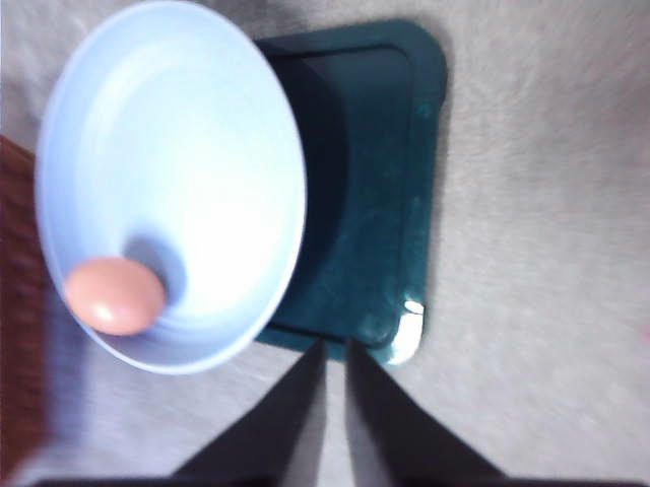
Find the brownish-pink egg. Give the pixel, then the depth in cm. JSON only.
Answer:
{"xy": [116, 296], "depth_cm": 25.1}

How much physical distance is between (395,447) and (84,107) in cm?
29.3

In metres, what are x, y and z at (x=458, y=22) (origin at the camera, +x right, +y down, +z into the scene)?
(0.054, -0.095, 0.199)

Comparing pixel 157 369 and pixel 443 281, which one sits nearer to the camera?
pixel 443 281

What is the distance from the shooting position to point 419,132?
205mm

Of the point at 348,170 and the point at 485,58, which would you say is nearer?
the point at 485,58

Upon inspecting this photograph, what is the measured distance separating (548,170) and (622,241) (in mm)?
39

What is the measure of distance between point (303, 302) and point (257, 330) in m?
0.033

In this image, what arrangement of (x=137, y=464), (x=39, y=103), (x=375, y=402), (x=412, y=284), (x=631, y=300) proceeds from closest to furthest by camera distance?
(x=375, y=402)
(x=631, y=300)
(x=412, y=284)
(x=137, y=464)
(x=39, y=103)

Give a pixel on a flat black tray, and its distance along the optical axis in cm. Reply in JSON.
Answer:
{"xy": [377, 203], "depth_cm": 22.0}

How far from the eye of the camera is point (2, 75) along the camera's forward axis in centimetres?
35.8

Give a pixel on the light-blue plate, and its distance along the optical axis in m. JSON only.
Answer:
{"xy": [183, 153], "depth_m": 0.268}

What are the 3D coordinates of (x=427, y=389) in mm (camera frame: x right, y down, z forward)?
(45, 70, 220)

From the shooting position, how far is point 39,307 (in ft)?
1.127

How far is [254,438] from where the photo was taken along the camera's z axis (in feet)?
0.245

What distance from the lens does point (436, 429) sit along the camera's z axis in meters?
0.078

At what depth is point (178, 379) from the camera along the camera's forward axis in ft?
0.966

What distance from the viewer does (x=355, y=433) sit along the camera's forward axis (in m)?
0.093

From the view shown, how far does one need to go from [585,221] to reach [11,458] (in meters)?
0.390

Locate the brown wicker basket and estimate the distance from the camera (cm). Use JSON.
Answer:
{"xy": [18, 305], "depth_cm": 32.4}

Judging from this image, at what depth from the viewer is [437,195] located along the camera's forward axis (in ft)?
0.689
